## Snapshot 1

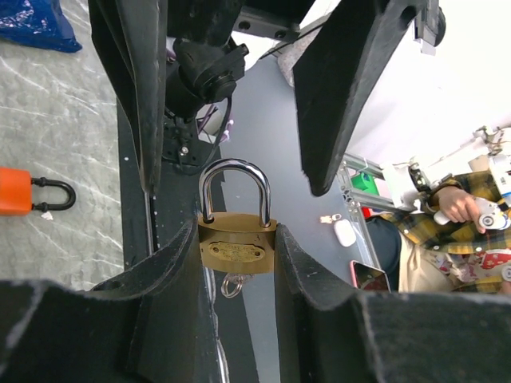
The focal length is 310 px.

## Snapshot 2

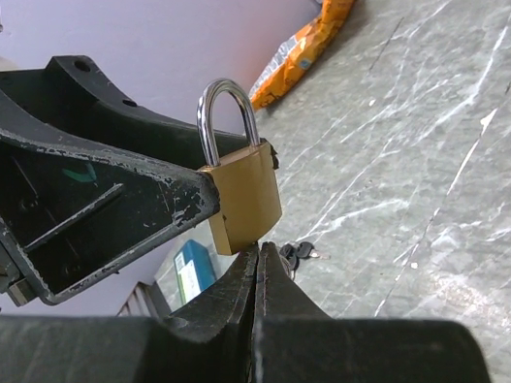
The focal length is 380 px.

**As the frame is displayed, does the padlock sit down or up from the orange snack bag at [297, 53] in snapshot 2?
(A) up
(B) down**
B

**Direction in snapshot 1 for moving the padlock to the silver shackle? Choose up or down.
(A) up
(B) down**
A

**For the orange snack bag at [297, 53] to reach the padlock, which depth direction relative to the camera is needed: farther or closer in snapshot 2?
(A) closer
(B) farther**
A

